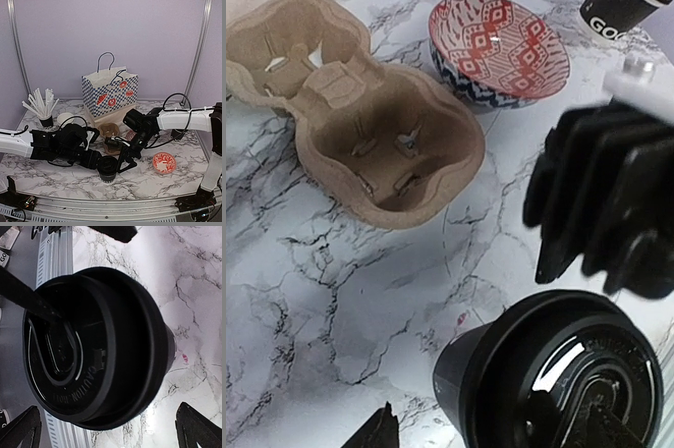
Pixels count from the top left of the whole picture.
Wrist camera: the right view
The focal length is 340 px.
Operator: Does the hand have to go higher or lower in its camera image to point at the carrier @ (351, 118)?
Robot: up
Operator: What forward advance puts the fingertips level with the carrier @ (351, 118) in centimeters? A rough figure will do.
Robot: 15 cm
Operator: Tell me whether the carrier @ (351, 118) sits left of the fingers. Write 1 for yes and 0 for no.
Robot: 1
